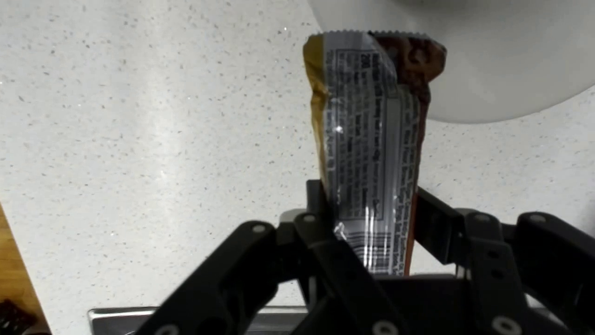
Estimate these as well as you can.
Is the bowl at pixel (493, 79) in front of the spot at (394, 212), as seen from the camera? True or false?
False.
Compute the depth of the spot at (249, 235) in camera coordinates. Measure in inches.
4.5 inches.
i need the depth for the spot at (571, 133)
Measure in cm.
30.1 centimetres.
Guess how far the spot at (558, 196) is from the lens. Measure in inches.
13.3 inches.
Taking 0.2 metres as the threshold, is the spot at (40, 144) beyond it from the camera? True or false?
True.
